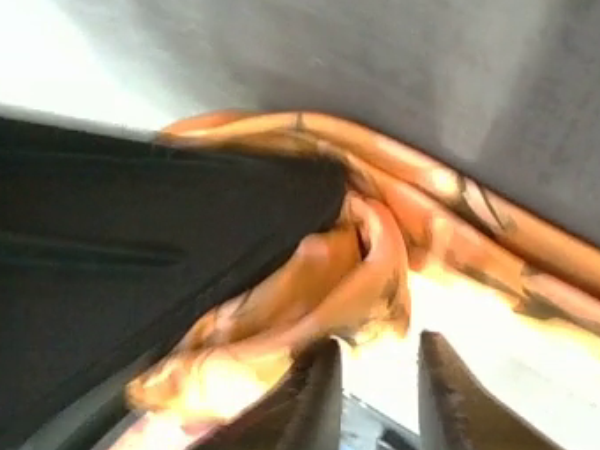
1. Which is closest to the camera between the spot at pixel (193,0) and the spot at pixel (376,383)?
The spot at pixel (193,0) is closer.
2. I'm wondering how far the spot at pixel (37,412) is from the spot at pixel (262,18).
I get 7.6 cm.
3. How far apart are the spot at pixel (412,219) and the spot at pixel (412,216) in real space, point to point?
It's about 0.1 cm.
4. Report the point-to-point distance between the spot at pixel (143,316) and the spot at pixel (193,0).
5.9 cm or so.
